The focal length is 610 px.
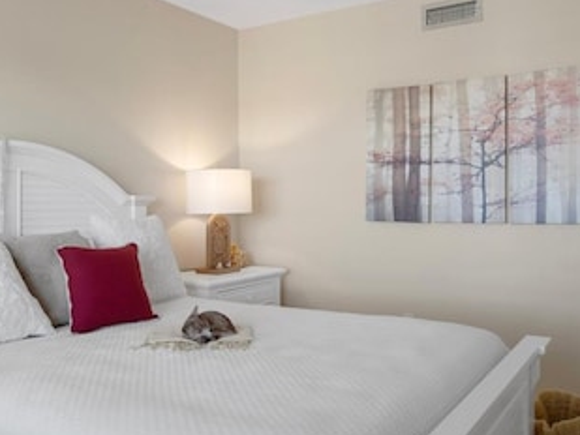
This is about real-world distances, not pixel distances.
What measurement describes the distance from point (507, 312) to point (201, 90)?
2.40 m

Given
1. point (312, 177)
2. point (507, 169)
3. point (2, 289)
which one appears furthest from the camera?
point (312, 177)

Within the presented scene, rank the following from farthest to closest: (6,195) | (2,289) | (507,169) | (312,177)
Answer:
(312,177) > (507,169) > (6,195) > (2,289)

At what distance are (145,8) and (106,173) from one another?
1058mm

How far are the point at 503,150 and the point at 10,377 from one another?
108 inches

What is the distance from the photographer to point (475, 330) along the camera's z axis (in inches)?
92.3

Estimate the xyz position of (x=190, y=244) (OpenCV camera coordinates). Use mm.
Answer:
(-660, 181, 4033)

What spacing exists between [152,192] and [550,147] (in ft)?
7.53

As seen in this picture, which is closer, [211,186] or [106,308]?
[106,308]

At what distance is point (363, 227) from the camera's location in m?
3.93

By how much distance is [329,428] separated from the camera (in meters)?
1.34

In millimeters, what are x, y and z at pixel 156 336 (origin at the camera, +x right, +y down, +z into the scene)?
(-477, 427, 2178)

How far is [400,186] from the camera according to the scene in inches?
147

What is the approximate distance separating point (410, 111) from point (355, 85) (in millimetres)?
444

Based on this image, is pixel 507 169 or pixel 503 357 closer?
pixel 503 357

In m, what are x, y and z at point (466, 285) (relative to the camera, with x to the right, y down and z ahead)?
(1.03, 0.40, 3.55)

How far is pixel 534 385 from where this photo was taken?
2323 mm

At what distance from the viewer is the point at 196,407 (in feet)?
4.82

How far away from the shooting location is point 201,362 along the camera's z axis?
1.89m

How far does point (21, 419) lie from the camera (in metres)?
1.48

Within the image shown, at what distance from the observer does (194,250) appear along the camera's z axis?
4.06 metres

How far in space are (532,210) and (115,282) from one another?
222cm

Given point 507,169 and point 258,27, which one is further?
point 258,27
